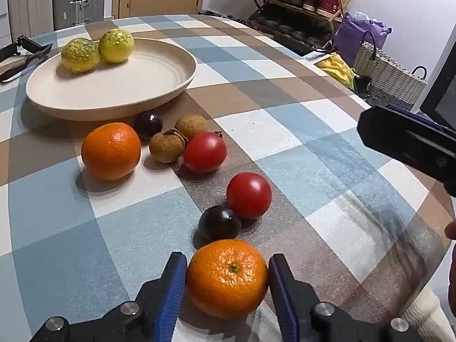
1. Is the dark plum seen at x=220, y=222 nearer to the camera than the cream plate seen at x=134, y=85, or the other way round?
The dark plum.
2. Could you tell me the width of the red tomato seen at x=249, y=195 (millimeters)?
29 millimeters.
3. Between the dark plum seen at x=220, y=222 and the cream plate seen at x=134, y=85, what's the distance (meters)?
0.199 meters.
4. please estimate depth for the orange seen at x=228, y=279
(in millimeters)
107 millimeters.
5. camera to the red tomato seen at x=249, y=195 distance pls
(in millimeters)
156 millimeters.
